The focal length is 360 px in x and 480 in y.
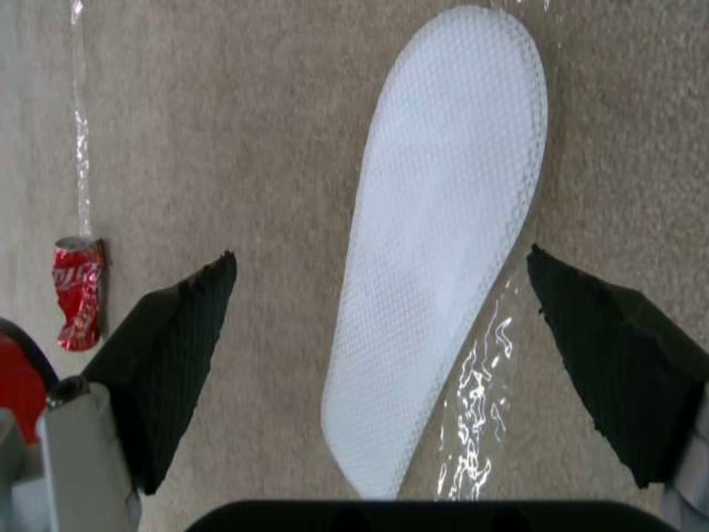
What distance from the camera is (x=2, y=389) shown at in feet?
1.014

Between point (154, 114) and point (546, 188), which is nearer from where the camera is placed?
point (546, 188)

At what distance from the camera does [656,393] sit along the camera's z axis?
0.073m

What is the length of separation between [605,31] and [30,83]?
0.821 meters

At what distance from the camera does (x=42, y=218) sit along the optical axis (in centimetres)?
64.0

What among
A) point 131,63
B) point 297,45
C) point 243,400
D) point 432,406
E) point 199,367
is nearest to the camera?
point 199,367

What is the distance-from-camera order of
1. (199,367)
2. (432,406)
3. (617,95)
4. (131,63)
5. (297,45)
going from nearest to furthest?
1. (199,367)
2. (617,95)
3. (432,406)
4. (297,45)
5. (131,63)

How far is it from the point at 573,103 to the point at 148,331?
21.1 cm

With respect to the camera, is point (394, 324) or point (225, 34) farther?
point (225, 34)

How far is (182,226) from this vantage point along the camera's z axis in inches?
16.32

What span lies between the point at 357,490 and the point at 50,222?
656mm

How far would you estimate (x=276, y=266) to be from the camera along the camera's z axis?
329 mm

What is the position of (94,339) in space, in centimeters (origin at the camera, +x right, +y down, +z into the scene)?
(-38.3, 8.2, 52.7)

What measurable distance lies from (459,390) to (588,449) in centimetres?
7.4

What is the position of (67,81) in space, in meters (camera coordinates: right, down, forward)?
(-0.430, -0.207, 0.536)

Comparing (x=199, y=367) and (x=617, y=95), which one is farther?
(x=617, y=95)

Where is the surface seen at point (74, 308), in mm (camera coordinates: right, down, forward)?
(-402, 46, 514)

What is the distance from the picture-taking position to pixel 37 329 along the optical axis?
2.295ft

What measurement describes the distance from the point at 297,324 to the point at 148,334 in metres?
0.238

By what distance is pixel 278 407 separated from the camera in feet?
1.099

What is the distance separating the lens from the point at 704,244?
16.6cm

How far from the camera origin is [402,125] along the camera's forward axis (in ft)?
0.745
